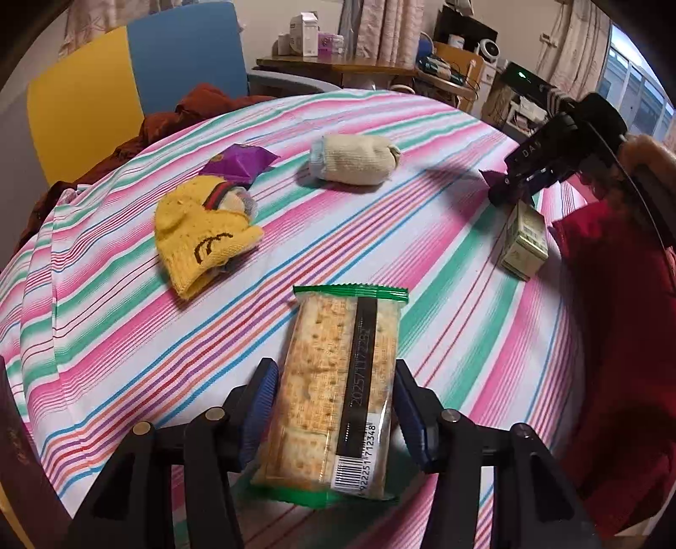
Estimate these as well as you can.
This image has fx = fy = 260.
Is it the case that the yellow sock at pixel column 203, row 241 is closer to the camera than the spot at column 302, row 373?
No

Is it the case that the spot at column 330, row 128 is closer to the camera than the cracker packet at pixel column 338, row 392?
No

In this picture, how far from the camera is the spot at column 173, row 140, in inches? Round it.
Roughly 11in

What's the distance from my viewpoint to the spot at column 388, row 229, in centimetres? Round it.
Roughly 19cm

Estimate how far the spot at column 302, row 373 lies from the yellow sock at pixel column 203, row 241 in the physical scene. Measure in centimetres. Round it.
Roughly 9cm

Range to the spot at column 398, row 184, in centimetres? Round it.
Roughly 23cm

